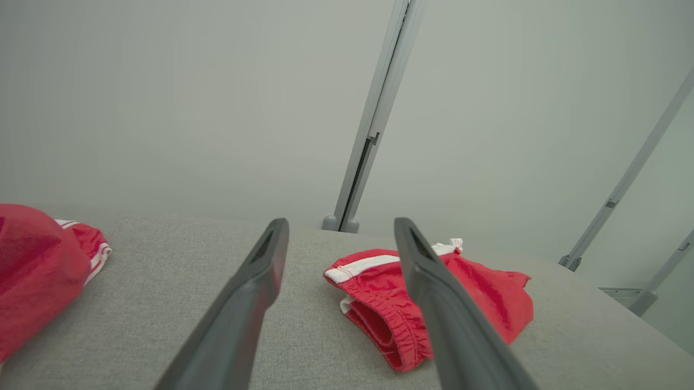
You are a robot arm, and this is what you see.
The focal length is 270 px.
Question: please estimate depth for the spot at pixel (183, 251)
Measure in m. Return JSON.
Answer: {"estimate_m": 0.300}

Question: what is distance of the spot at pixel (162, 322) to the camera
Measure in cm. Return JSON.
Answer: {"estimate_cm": 21.3}

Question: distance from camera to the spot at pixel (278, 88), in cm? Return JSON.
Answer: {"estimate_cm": 59.5}

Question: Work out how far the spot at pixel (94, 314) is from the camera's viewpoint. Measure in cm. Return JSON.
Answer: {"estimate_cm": 20.2}

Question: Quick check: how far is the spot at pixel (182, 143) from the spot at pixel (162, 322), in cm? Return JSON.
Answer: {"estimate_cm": 51.0}

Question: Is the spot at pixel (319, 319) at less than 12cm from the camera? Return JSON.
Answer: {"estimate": false}

